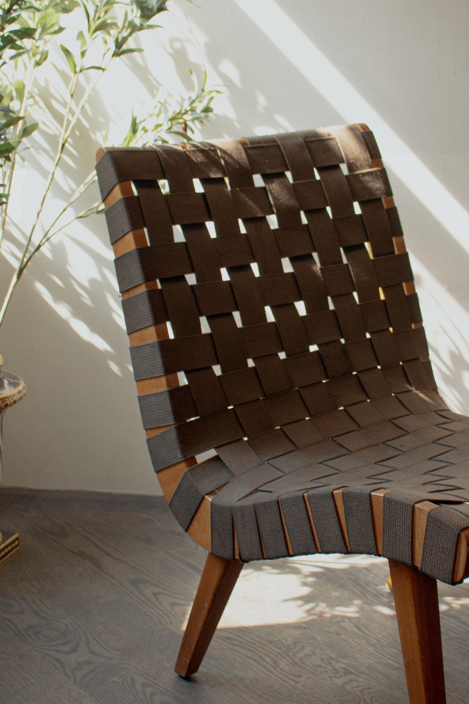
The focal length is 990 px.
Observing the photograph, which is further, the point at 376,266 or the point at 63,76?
the point at 63,76

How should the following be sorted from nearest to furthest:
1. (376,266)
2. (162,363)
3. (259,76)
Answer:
(162,363) → (376,266) → (259,76)

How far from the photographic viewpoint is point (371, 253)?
1842 millimetres

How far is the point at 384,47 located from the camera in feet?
7.04

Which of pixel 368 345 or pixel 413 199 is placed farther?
pixel 413 199

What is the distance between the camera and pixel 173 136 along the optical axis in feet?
7.46

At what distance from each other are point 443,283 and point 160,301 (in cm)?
91

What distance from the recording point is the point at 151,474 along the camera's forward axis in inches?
94.5

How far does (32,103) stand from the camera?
2227 mm

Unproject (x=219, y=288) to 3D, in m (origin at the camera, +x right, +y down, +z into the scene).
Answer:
(-0.02, -0.10, 1.63)

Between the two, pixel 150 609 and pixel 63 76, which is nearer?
pixel 150 609

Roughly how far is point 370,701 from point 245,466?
16.9 inches

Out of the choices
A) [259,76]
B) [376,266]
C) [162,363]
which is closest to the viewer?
[162,363]

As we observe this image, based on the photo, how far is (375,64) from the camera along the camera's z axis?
2156 mm

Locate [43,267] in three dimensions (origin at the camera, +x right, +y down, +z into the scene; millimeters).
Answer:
(-444, -197, 2351)

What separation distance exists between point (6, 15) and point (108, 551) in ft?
3.56

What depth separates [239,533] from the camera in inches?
55.0

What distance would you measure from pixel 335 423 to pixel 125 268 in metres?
0.43

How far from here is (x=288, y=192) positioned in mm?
1763

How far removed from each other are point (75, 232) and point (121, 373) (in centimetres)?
34

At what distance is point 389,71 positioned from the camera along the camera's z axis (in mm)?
2155

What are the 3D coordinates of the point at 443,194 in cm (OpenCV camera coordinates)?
(47, -35, 219)

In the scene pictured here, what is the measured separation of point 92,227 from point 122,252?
76cm
